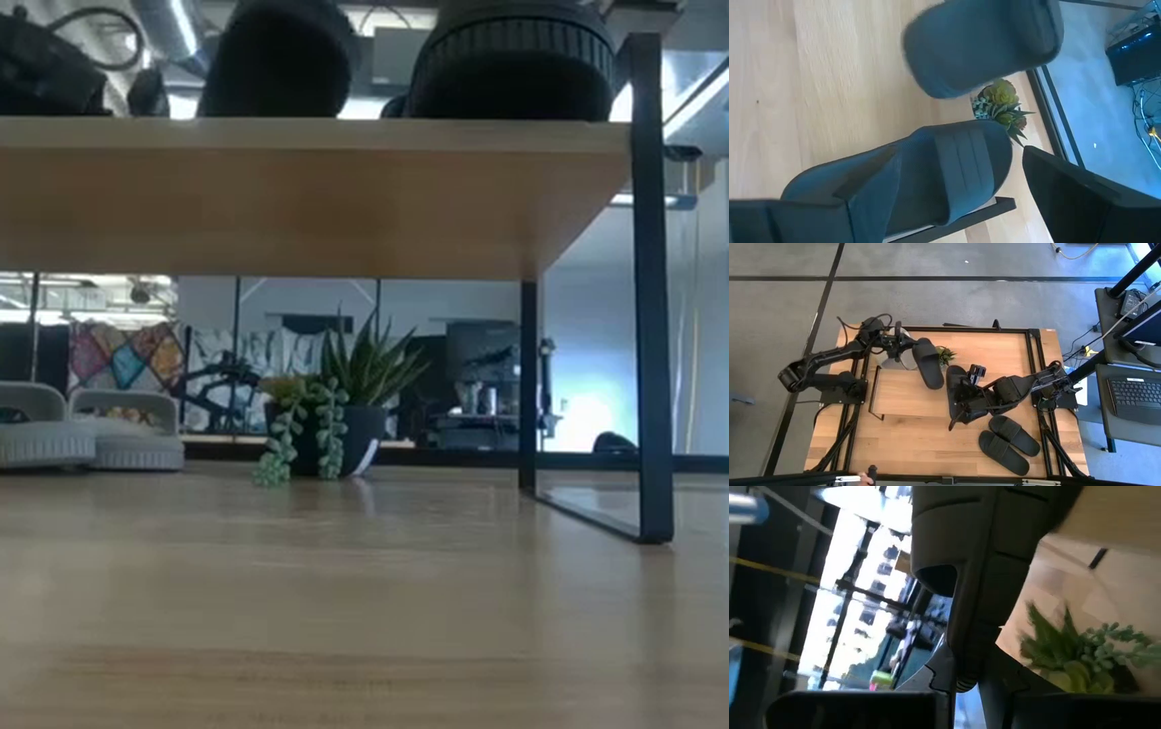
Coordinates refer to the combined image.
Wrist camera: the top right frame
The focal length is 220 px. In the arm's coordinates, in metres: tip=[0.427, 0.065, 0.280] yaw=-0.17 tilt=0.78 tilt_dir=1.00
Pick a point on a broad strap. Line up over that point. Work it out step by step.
Broad strap: pixel (962, 165)
Spot straight below the gripper: (912, 179)
Offset right in the picture ≈ 0.042 m
Offset up in the picture ≈ 0.012 m
Picture right, in the arm's axes = (cos(yaw), sin(yaw)) = (cos(-0.17), sin(-0.17)) = (0.986, -0.169)
Picture up, in the arm's axes = (-sin(yaw), cos(yaw)) = (0.169, 0.986)
Move = offset right × picture right + offset up × picture up = 0.042 × (0.986, -0.169) + 0.012 × (0.169, 0.986) = (0.043, 0.005) m
Goal = tip + move = (0.427, 0.065) + (0.043, 0.005) = (0.470, 0.070) m
Length of the move = √(0.043² + 0.005²) = 0.043 m
Lined up before the move (within 0.02 m)? 0.043 ≥ 0.02, so no
